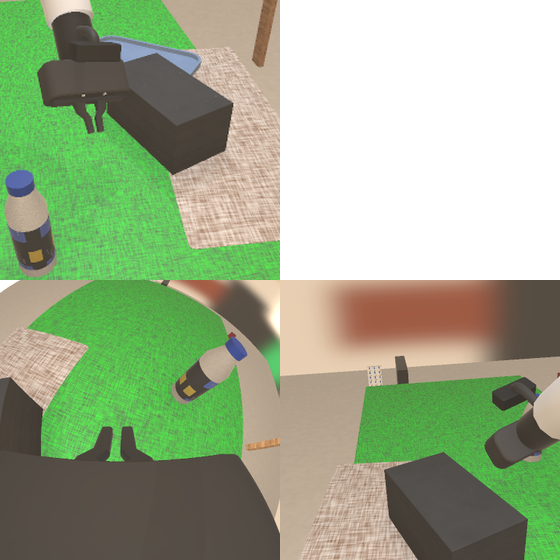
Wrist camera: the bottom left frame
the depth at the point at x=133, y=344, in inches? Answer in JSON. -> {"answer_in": 10.0}
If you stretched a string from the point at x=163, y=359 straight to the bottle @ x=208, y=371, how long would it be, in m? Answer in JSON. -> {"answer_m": 0.133}
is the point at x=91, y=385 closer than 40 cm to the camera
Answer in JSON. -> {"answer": true}
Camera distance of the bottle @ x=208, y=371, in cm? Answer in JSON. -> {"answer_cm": 15.6}
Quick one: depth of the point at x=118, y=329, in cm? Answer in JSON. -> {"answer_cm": 25.6}
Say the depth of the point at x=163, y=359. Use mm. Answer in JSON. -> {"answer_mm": 265}
